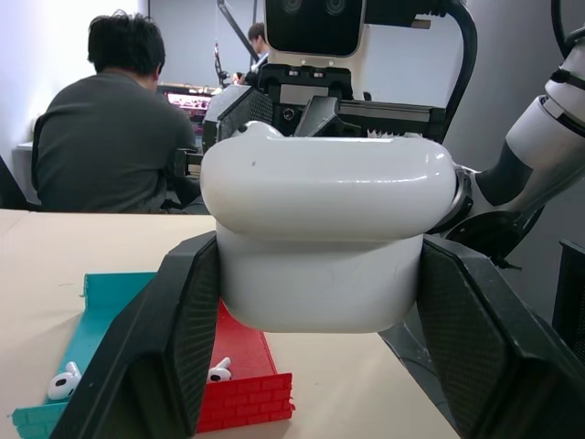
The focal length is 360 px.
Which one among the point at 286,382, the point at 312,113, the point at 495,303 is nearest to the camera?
the point at 495,303

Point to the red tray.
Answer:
(242, 357)

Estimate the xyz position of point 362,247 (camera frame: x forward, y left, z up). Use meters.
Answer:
(0.082, -0.016, -0.006)

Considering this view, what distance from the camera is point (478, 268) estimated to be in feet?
0.23

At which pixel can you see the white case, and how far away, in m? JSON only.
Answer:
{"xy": [320, 230], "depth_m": 0.077}

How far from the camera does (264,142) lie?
0.08 metres

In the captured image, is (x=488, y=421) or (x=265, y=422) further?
(x=265, y=422)

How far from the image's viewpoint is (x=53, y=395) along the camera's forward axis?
0.834 ft

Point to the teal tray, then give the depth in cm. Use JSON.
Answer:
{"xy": [87, 319], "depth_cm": 36.4}

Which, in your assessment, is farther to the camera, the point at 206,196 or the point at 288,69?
the point at 288,69

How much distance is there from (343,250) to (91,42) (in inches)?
43.60

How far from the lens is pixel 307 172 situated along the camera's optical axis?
0.07 m

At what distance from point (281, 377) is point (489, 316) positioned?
0.743ft

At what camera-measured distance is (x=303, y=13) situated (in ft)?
0.50

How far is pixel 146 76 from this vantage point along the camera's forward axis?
0.95 metres

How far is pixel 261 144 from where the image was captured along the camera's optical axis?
0.08 m

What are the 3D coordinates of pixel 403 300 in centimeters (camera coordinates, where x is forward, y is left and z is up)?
(8.6, -2.7, -1.9)

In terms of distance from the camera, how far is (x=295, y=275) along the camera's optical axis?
0.08 metres

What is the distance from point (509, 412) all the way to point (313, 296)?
4.3 centimetres

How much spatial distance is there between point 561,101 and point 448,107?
17.5cm
